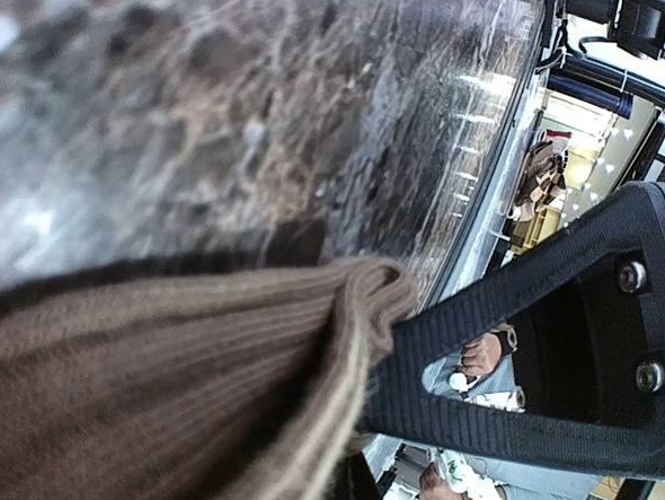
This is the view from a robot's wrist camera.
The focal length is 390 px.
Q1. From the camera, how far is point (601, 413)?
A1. The depth is 2.9 in.

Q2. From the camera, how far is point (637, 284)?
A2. The depth is 2.6 in.

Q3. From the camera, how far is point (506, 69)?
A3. The depth is 6.9 in.

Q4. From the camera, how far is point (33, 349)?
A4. The depth is 0.9 in.

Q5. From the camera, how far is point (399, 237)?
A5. The depth is 4.1 in.

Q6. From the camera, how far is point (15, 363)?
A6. The depth is 0.9 in.

